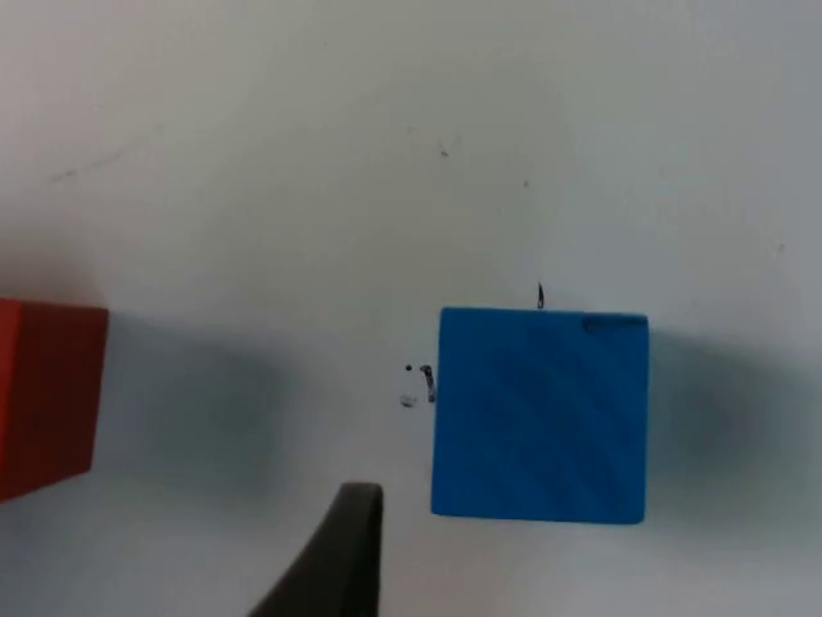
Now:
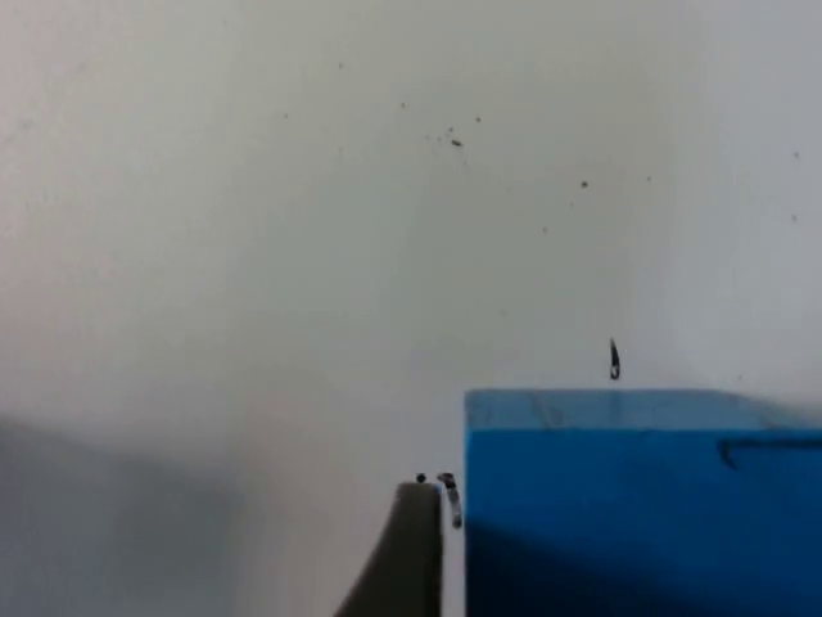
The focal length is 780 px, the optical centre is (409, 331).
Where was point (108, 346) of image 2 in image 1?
[206, 275]
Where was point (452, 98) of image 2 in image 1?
[442, 122]
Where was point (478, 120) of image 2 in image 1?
[458, 137]
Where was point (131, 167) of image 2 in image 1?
[227, 157]
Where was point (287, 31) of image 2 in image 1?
[335, 73]
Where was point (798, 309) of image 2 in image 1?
[657, 267]
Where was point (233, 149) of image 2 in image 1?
[296, 148]
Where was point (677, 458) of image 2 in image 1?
[558, 327]
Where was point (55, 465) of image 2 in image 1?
[166, 353]
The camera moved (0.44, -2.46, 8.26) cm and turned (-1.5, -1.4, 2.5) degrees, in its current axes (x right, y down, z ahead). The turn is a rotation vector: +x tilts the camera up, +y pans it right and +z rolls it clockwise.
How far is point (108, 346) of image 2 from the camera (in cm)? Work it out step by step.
Same point in image 1: (206, 275)
Lens distortion: small
Without the rotation = (206, 275) rotated by (1.5, 1.4, -2.5) degrees = (223, 263)
Disparity in x = 223 - 108 = 115 px
Pixels from centre = 223 - 409 = -186 px
Depth = (focal length · move right - pixels from centre · move ahead) / disparity = (780 · 0.44 - (-186) · 8.26) / 115 = (343.2 - (-1536.36)) / 115 = 1879.56 / 115 = 16.3 cm
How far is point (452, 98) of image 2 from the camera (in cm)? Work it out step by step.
Same point in image 1: (442, 122)
Lens distortion: small
Without the rotation = (442, 122) rotated by (1.5, 1.4, -2.5) degrees = (452, 98)
Disparity in x = 452 - 452 = 0 px, too small to triangulate
Depth by eye ≈ 16.0 cm
